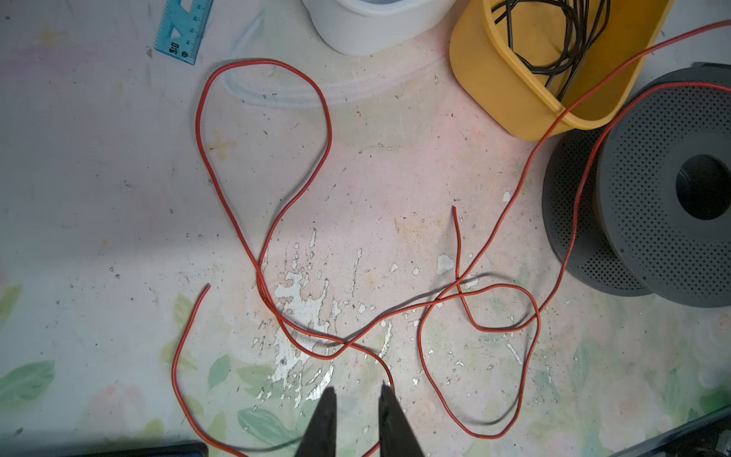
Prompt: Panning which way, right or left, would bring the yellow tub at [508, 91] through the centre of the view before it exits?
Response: right

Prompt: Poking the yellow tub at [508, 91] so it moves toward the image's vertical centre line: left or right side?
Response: right

